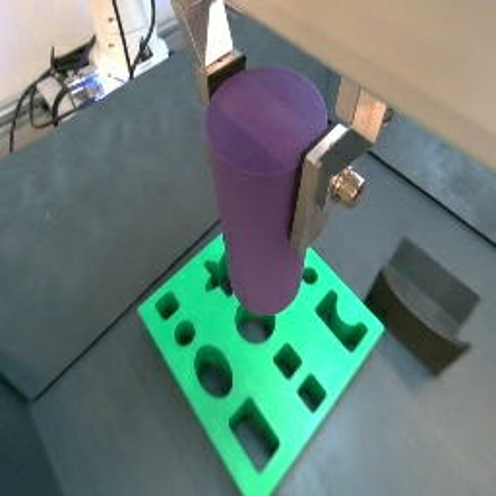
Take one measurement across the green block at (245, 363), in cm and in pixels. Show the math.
Real size ~ 23.0 cm
Endpoints: (194, 409), (340, 279)
Size in pixels = sqrt((340 - 194)**2 + (409 - 279)**2) = 195 px
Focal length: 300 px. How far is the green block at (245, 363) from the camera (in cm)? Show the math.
Distance from the camera = focal length * real size / size in pixels = 300 * 23.0 / 195 = 35.4 cm
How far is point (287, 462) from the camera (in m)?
0.317
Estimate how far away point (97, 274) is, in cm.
41.7
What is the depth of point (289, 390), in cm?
35.2
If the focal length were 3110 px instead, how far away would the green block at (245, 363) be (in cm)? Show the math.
Distance from the camera = focal length * real size / size in pixels = 3110 * 23.0 / 195 = 366.8 cm
